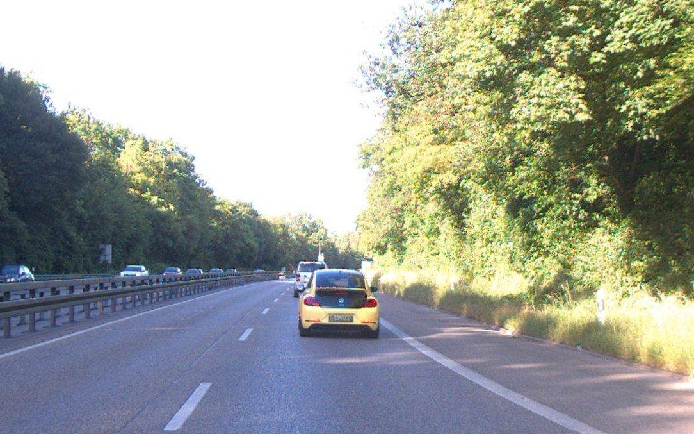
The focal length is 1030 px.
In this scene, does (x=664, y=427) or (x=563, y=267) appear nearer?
(x=664, y=427)

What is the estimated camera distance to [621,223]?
33745 millimetres

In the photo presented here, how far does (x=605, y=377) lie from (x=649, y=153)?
19.6m

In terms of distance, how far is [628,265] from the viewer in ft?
96.2

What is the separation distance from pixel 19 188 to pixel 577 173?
5382 cm

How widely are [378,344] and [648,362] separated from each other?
5.47 m

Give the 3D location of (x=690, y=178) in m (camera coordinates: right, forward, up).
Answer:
(8.56, 25.95, 0.90)

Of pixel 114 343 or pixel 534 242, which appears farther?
pixel 534 242

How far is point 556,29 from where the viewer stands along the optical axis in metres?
19.0

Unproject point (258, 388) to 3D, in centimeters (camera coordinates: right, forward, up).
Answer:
(-112, 1301, -206)

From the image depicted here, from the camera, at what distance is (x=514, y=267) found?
4300 cm

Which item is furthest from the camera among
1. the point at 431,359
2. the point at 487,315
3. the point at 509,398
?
the point at 487,315

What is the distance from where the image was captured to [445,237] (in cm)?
5771

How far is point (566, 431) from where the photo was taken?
392 inches

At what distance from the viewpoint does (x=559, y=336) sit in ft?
76.2

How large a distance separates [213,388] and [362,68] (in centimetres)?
2130

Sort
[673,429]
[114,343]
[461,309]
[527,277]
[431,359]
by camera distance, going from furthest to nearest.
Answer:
[527,277] → [461,309] → [114,343] → [431,359] → [673,429]

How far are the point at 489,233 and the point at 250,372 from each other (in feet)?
110

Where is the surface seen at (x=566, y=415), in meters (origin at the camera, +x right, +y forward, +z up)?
(2.35, 11.00, -2.02)

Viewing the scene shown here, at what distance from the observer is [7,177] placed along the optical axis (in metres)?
70.3

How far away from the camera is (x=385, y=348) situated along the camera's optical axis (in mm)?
19812

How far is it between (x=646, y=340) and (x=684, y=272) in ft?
28.7
